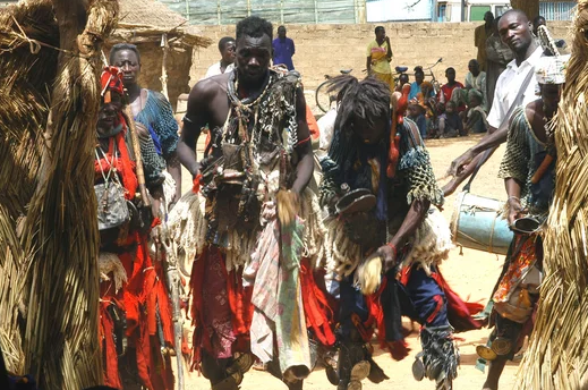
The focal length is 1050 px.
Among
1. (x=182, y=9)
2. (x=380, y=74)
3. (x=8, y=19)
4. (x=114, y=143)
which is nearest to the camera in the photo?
(x=8, y=19)

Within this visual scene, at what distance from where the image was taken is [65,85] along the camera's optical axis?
402cm

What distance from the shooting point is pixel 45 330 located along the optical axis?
13.3 ft

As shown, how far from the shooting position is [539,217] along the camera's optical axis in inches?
240

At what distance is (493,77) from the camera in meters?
17.9

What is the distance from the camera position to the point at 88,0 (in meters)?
4.16

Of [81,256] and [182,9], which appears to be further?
[182,9]

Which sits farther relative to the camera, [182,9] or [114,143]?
[182,9]

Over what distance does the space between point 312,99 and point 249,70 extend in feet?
60.9

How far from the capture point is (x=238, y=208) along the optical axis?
238 inches

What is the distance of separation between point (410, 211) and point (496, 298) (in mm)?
780

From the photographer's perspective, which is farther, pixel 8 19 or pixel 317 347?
pixel 317 347

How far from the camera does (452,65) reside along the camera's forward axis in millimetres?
26786

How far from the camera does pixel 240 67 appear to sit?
20.0 feet

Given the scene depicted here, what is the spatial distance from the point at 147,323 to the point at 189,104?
51.9 inches

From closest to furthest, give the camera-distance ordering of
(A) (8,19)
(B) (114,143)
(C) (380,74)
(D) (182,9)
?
(A) (8,19)
(B) (114,143)
(C) (380,74)
(D) (182,9)

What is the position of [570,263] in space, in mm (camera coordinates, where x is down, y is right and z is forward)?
(259, 1043, 3978)

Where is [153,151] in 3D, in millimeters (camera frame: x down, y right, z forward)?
(-259, -835, 6253)

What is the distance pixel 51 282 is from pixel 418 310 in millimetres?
2726

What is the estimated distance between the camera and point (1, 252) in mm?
4103

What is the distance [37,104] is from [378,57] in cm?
1698

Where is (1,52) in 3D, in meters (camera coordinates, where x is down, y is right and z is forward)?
(-0.55, -1.13, 4.06)

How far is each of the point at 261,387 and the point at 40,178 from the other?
354 cm
